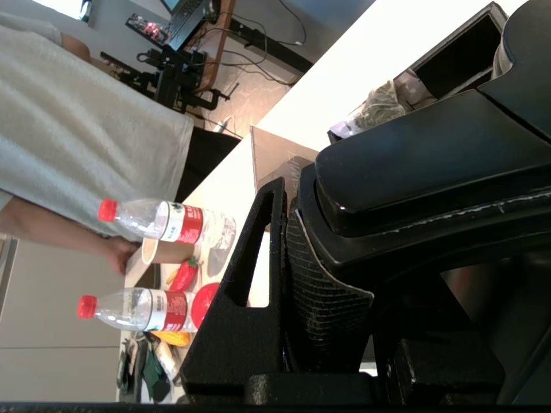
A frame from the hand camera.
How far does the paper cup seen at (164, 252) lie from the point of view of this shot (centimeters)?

69.4 centimeters.

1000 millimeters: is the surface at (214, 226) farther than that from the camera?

No.

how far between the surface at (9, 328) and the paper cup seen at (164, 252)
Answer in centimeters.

149.5 centimeters.

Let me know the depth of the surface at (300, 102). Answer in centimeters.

55.8 centimeters.

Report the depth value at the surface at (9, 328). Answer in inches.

67.2 inches.

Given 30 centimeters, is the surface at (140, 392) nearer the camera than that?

No.

